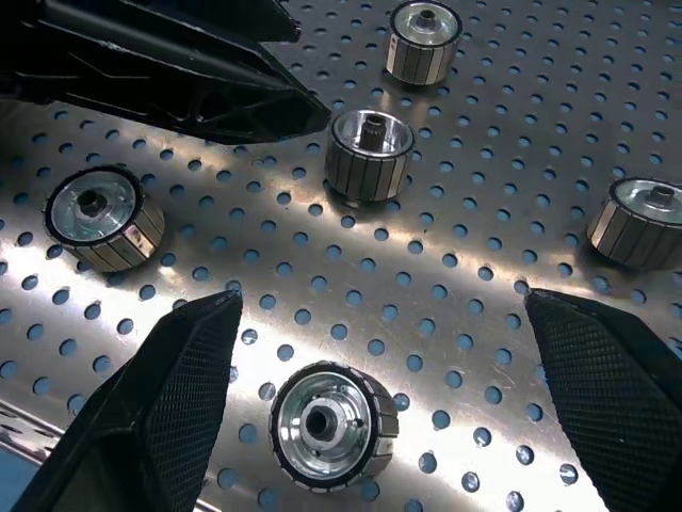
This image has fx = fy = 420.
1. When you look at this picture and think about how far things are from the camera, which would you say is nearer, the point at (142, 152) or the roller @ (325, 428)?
The roller @ (325, 428) is closer.
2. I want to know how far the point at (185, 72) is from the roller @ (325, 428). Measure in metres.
Close to 0.106 metres.
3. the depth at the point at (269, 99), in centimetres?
11.7 centimetres from the camera.
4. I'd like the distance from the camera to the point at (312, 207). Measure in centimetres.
Close to 20.1 centimetres.
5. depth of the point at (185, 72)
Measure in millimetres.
It's about 99 millimetres away.
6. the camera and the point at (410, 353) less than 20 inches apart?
yes
